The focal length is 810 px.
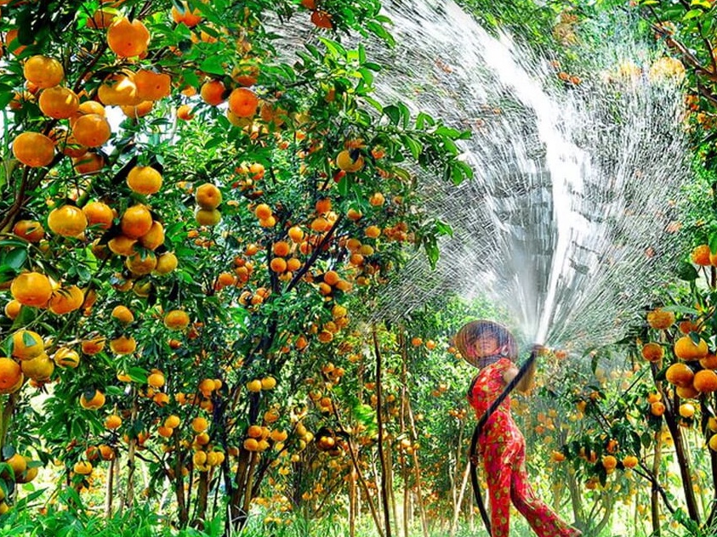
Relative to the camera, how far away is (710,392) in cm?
211

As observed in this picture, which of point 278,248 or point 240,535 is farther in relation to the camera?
point 278,248

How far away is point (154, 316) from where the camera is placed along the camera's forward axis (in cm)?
271

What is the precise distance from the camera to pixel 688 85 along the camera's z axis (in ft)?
8.77

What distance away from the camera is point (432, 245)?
103 inches

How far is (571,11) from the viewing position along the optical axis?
321 centimetres

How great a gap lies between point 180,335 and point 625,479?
364 cm

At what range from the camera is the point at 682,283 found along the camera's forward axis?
3471 millimetres

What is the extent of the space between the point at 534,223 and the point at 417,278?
3.32ft

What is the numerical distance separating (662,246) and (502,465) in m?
1.97

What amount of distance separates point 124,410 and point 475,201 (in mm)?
2114

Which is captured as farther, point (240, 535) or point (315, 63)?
point (240, 535)

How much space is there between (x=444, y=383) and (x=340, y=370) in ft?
7.35

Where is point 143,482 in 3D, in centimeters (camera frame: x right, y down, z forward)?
(-149, 148, 560)

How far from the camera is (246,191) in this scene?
352cm

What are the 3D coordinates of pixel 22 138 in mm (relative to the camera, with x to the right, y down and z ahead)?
(-604, -233, 1440)

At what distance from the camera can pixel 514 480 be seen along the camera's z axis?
16.4ft

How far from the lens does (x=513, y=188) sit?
173 inches

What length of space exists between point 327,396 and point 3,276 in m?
3.53

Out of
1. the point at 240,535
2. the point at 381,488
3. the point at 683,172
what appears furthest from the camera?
the point at 381,488

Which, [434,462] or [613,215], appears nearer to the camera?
[613,215]

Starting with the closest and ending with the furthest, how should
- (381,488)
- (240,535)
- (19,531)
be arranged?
(19,531) → (240,535) → (381,488)

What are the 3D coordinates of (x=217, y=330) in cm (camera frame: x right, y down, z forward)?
(-58, 25, 333)
